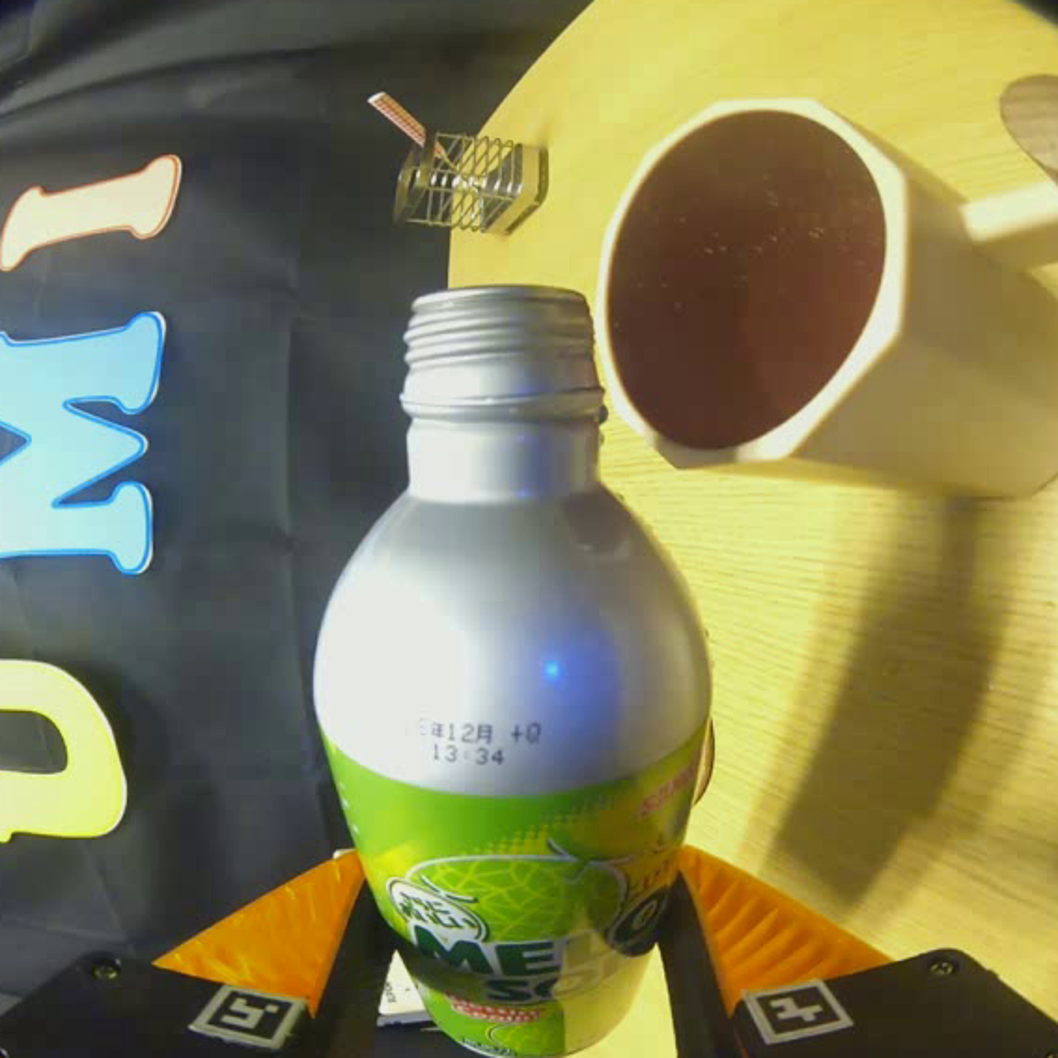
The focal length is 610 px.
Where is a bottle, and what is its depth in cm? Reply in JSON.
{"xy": [514, 648], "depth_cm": 7.5}
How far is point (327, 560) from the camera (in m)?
0.665
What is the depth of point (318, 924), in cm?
10.0
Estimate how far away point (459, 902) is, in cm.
8.9
